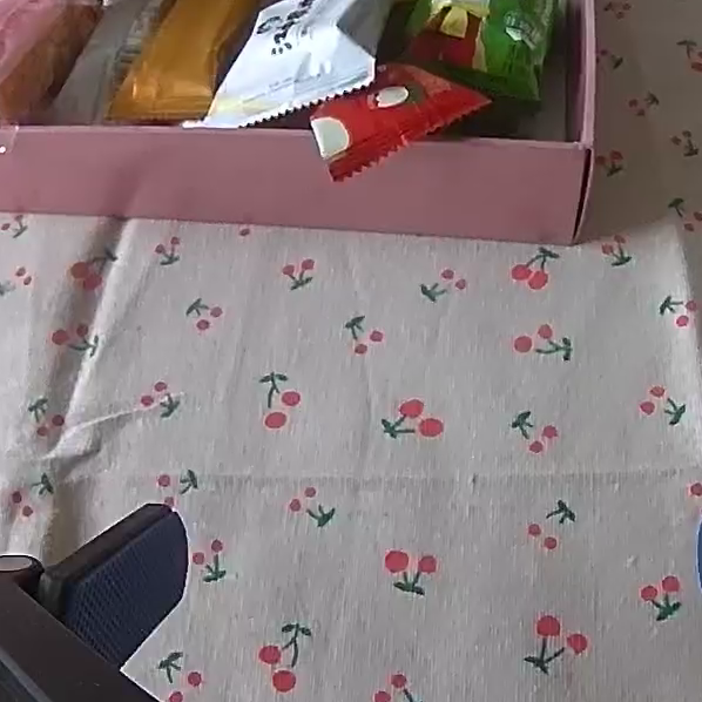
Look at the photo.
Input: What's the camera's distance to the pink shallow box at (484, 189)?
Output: 26.9 cm
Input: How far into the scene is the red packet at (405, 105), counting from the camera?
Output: 25.3 cm
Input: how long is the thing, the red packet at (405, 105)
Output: 4.3 cm
